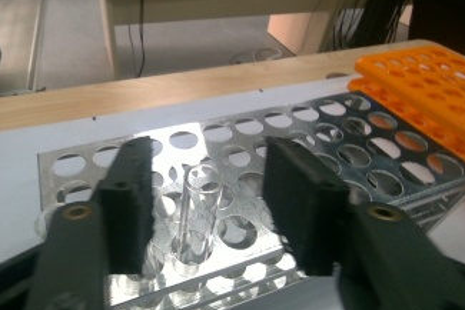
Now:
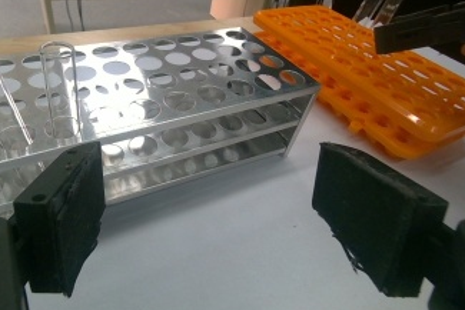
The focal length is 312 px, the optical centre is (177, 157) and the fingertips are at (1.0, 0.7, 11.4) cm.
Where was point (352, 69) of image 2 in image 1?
out of view
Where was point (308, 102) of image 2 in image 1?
[463, 195]
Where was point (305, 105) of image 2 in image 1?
[458, 197]
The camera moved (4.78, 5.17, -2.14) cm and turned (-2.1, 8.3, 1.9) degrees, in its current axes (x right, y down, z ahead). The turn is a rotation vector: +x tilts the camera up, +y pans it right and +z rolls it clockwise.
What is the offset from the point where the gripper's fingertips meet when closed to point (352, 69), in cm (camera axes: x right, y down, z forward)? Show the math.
In image 1: out of view, so can't triangulate
Estimated depth ~ 30.3 cm
Right of the camera ~ 17.2 cm
Down from the camera ~ -8.7 cm
Offset = (right, down, depth) - fingertips = (17.2, -8.7, 30.3) - (1.0, 0.7, 11.4) = (16.2, -9.4, 18.9) cm
Between the fingers? no
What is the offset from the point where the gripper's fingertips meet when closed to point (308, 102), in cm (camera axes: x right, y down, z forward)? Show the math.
In image 1: (463, 195)
Lens distortion: small
Corrected for the turn = (463, 195) rotated by (2.1, -8.3, -1.9) degrees = (389, 172)
Disparity in x = 389 - 308 = 81 px
Pixels from centre = 389 - 177 = 212 px
Depth = (focal length * move right - pixels from centre * move ahead) / disparity = (312 * 4.78 - 212 * (-2.14)) / 81 = (1491.36 - (-453.68)) / 81 = 1945.04 / 81 = 24.0 cm
Right of the camera = (x - centre x) * depth / focal length = (308 - 177) * 24.0 / 312 = 10.1 cm
Down from the camera = (y - centre y) * depth / focal length = (102 - 157) * 24.0 / 312 = -4.2 cm
Offset = (right, down, depth) - fingertips = (10.1, -4.2, 24.0) - (1.0, 0.7, 11.4) = (9.1, -4.9, 12.6) cm
Between the fingers? no
